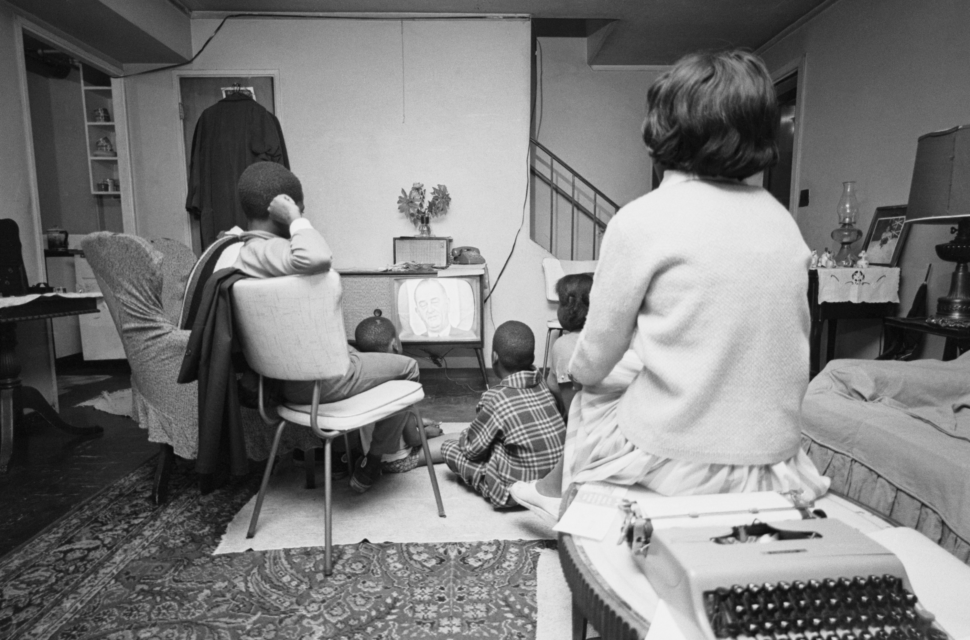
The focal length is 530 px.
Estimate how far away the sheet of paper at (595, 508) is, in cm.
83.0
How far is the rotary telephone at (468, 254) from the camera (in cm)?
410.9
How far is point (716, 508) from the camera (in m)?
0.734
